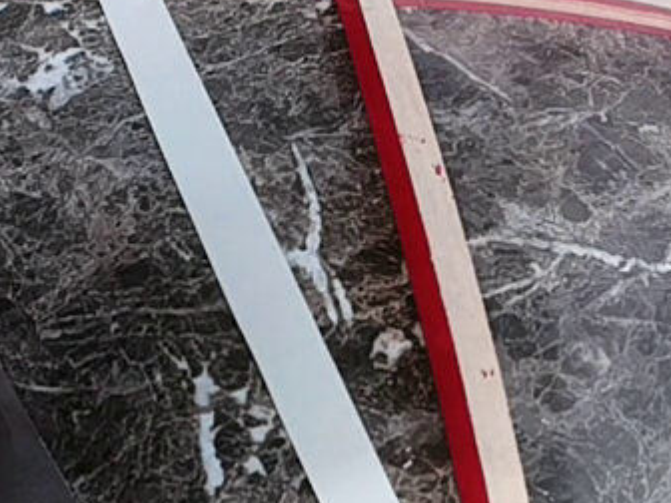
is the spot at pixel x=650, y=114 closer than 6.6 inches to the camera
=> No.
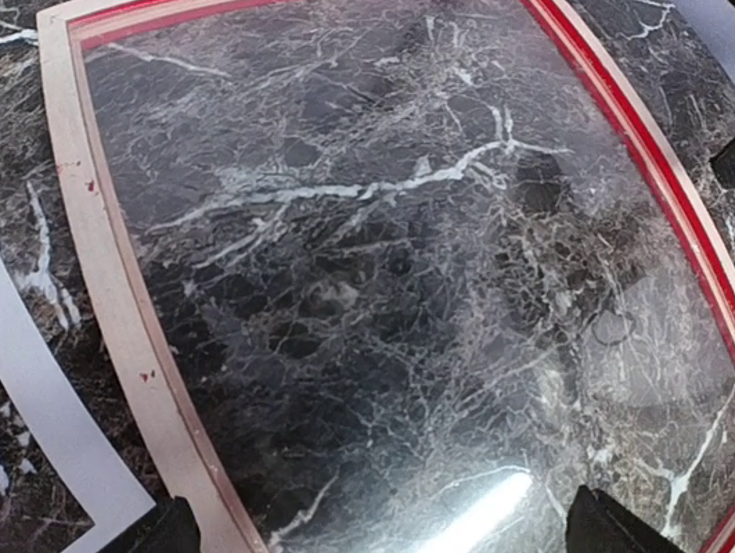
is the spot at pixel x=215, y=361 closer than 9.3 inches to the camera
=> Yes.
